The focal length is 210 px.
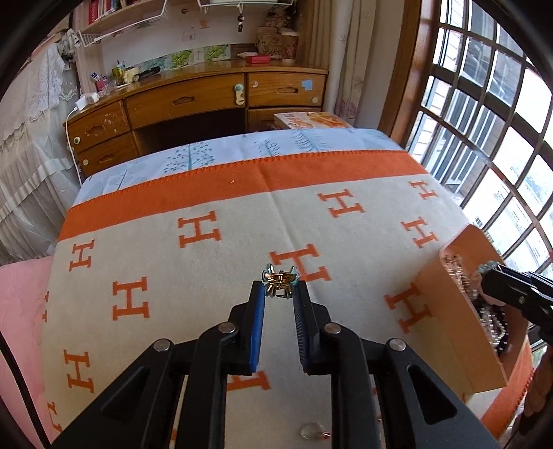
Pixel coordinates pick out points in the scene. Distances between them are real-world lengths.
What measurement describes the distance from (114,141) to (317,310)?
3.287 ft

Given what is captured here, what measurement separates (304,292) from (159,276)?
15.1cm

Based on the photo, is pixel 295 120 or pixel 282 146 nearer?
pixel 282 146

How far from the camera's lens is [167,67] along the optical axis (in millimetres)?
829

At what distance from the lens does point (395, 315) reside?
168 mm

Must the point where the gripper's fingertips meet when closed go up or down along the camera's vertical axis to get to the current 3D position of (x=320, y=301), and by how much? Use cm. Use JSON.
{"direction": "down", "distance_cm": 2.4}

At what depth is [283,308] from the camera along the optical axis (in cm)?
17.4

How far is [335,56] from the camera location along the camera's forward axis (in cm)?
60.7

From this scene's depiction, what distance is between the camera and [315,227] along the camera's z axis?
229mm

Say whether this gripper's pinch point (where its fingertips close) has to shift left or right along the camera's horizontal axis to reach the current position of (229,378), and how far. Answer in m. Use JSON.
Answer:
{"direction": "left", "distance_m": 0.035}

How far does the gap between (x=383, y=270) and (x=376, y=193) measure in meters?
0.123

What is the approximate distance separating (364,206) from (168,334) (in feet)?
0.857

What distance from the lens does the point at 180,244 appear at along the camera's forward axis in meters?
0.209

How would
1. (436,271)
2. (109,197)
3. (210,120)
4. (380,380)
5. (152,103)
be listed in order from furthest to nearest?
(210,120) → (152,103) → (109,197) → (436,271) → (380,380)

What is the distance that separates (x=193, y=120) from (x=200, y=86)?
0.521 feet

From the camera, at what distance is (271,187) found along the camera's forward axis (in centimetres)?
26.8

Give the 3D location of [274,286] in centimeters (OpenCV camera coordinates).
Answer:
(0.0, 3.0, 12.0)

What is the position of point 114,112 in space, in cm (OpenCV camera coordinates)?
(-64.1, -48.8, 55.9)

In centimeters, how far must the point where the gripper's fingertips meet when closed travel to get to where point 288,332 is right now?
5.6

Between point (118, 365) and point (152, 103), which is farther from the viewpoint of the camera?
point (152, 103)

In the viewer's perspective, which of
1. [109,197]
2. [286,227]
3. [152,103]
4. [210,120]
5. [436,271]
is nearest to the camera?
[436,271]

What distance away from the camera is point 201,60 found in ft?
2.867

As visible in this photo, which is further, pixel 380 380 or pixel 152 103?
pixel 152 103

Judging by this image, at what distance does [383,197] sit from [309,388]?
0.253 m

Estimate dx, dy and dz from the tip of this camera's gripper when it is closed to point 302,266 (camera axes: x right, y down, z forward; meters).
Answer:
(0.027, -0.004, 0.069)

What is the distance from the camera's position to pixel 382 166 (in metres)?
0.318

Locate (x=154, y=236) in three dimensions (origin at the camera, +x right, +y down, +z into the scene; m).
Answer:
(-0.136, 0.002, 0.214)
